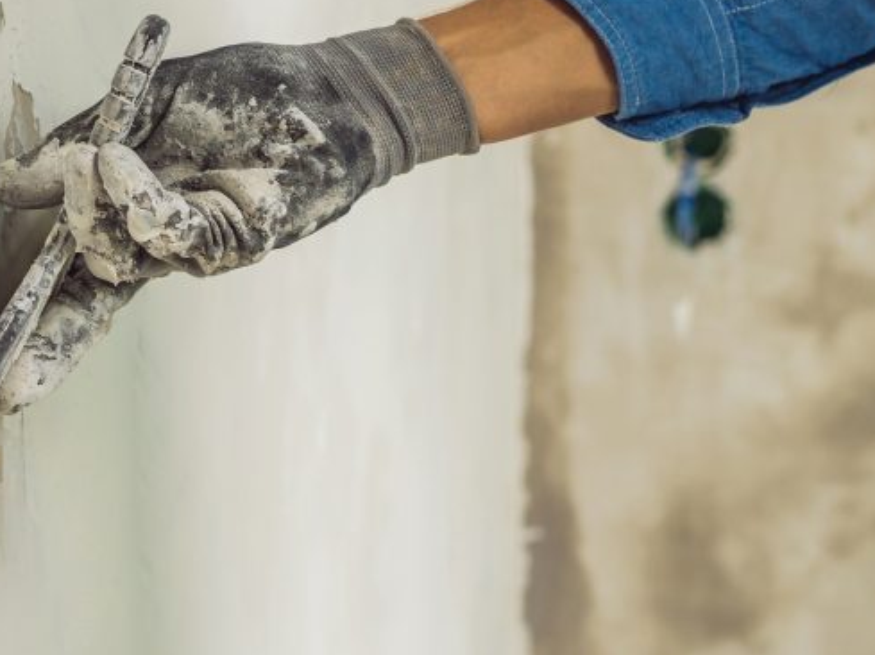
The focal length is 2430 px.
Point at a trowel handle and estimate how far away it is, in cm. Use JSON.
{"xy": [131, 81], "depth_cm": 93.4}
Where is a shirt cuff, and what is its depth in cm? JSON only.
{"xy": [652, 31], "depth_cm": 113.5}
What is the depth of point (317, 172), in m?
1.019
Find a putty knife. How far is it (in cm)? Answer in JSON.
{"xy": [11, 319], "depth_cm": 91.3}
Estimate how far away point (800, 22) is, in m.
1.162
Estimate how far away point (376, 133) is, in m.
1.062
